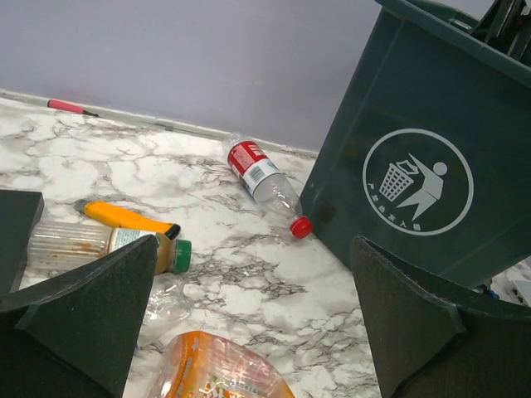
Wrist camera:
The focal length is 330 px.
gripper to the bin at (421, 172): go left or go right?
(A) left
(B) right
B
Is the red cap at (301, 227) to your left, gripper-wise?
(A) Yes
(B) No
B
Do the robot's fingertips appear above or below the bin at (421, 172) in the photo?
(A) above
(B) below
B
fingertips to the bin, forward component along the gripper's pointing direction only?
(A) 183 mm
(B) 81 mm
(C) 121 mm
A
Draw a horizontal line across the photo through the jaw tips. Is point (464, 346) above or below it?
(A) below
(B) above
A
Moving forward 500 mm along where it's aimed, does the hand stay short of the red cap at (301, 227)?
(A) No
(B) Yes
A
